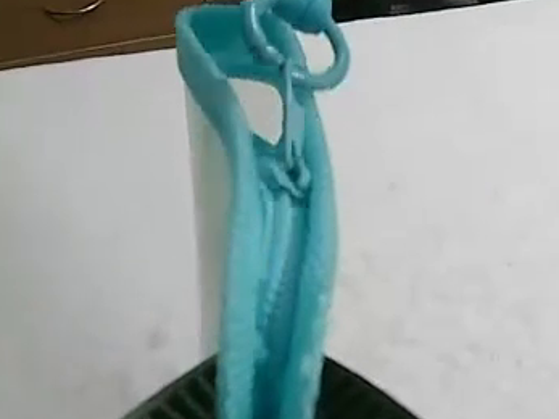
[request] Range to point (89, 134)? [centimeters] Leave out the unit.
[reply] 45.0
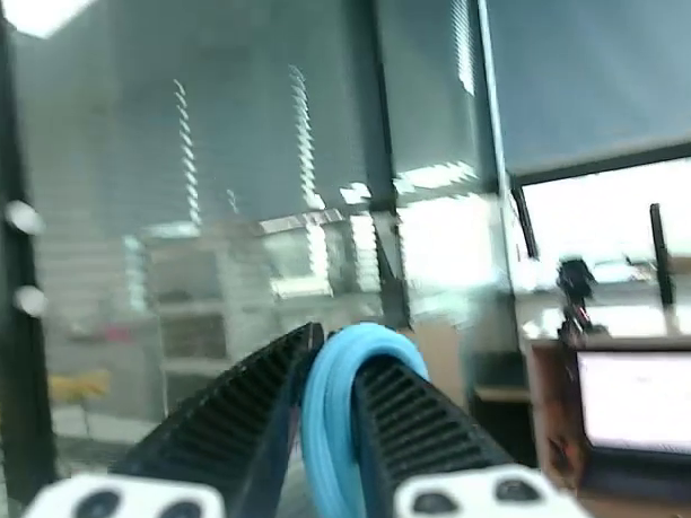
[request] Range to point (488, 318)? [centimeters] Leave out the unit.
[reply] 165.7
